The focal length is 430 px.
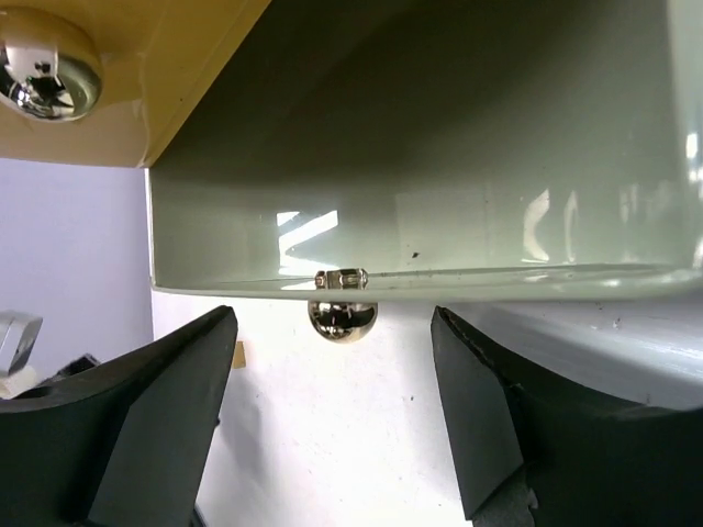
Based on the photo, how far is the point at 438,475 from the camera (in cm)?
19.1

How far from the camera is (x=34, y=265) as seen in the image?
2.301 feet

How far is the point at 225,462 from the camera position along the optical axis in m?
0.454

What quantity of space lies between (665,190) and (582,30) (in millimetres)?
53

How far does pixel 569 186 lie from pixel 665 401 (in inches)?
2.65

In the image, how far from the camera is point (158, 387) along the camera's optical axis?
85mm

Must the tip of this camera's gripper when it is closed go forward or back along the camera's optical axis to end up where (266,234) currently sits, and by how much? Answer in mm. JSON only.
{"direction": "forward", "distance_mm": 69}

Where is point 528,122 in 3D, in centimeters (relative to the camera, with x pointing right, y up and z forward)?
(5.9, 4.9, 14.2)

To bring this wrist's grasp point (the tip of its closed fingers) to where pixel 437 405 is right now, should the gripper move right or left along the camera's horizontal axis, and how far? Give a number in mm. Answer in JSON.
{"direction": "right", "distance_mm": 31}

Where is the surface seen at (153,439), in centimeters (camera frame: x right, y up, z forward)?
(-3.6, -3.1, 7.8)

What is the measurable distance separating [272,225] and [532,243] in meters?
0.126

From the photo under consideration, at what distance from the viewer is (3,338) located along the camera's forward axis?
302 mm

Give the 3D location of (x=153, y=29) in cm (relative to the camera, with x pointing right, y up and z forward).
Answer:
(-4.6, 5.6, 9.8)

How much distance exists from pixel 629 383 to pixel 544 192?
2.50 inches

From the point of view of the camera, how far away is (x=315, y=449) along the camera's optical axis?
28.6 centimetres

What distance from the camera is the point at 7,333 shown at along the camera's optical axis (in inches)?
11.92

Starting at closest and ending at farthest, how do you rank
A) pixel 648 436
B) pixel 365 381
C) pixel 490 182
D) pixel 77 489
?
pixel 648 436
pixel 77 489
pixel 490 182
pixel 365 381

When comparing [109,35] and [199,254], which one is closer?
[109,35]

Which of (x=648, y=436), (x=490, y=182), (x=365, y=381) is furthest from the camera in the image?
(x=365, y=381)

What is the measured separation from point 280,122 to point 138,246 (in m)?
0.682

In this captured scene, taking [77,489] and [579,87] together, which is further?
[579,87]

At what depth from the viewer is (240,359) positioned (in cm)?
38.8

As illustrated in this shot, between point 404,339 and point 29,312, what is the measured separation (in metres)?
0.749

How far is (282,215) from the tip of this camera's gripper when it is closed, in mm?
87

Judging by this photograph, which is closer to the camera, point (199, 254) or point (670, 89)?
point (670, 89)

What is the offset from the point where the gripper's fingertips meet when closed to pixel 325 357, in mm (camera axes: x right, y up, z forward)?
(-10, -38, 119)

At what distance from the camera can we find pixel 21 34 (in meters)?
0.089
